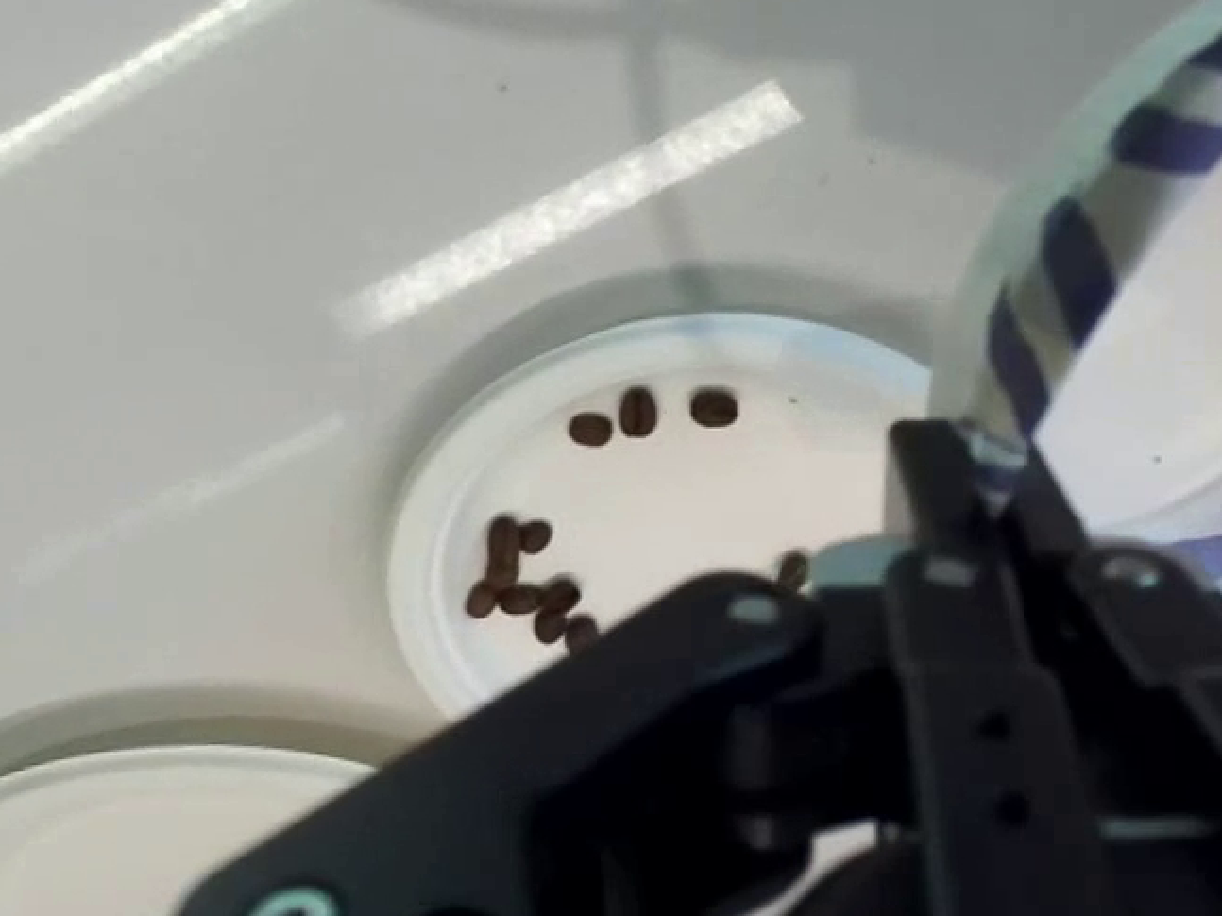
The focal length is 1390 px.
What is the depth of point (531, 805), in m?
0.095
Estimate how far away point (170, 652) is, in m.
0.336
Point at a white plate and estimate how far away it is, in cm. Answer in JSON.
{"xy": [686, 501], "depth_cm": 31.6}
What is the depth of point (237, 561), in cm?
32.2
